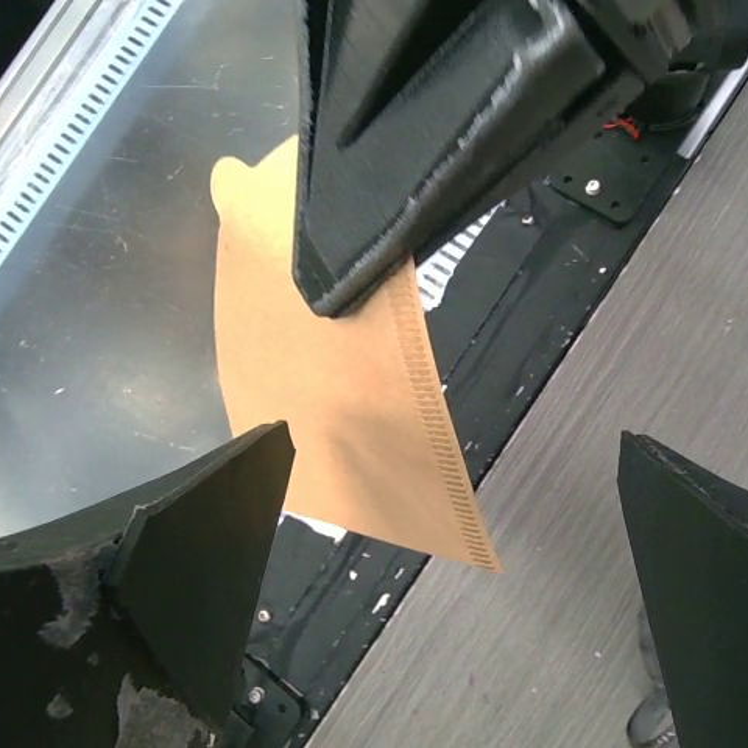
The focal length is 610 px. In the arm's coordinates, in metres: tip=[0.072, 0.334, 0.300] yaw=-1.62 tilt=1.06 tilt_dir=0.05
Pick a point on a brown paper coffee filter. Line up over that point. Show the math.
Brown paper coffee filter: pixel (354, 385)
Going straight down, the gripper lands at: (450, 447)
Offset right in the image ≈ -0.023 m
Offset up in the image ≈ 0.014 m
Image right, in the arm's axes = (cos(yaw), sin(yaw)) = (cos(-1.62), sin(-1.62)) = (-0.049, -0.999)
Image up, in the arm's axes = (-sin(yaw), cos(yaw)) = (0.999, -0.049)
Move = offset right * image right + offset up * image up = -0.023 * (-0.049, -0.999) + 0.014 * (0.999, -0.049) = (0.015, 0.022) m
Target = tip + move = (0.072, 0.334) + (0.015, 0.022) = (0.087, 0.356) m
Length of the move = sqrt(0.015^2 + 0.022^2) = 0.027 m
Lined up to begin with (within 0.02 m)? 0.027 >= 0.02, so no
